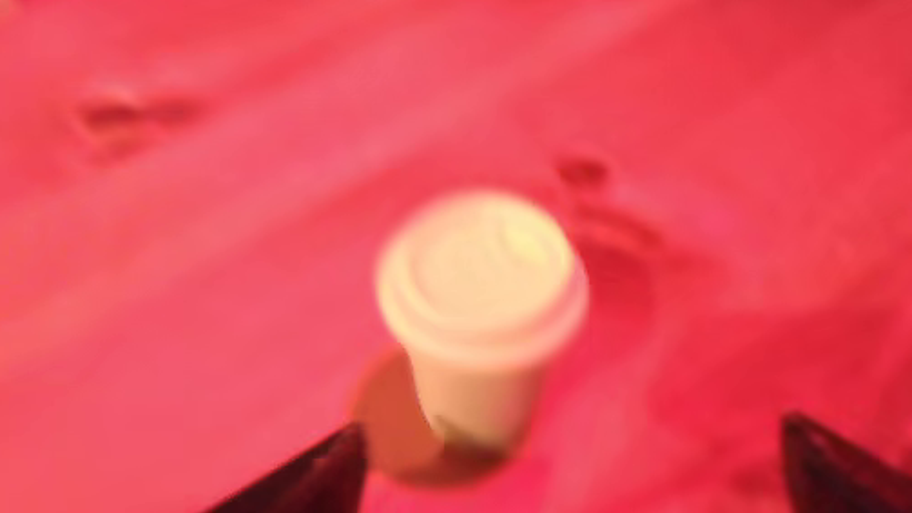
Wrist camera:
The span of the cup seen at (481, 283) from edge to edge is 0.034 m.
